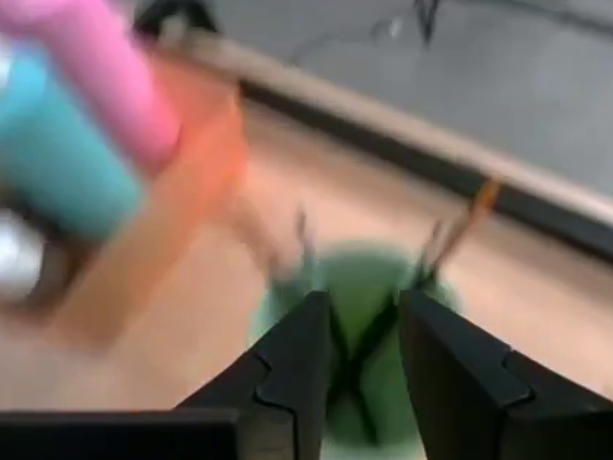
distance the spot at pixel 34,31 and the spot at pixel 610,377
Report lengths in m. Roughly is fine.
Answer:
That's roughly 0.35 meters.
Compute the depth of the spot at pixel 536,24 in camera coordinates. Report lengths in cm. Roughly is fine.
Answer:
The depth is 154 centimeters.
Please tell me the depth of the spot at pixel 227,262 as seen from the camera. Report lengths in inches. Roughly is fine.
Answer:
It's roughly 12 inches from the lens.
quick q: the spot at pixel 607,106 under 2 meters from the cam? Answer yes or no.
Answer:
Yes.
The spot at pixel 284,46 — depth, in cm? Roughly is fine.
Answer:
Around 166 centimeters.
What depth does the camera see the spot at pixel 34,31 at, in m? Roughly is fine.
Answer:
About 0.25 meters.
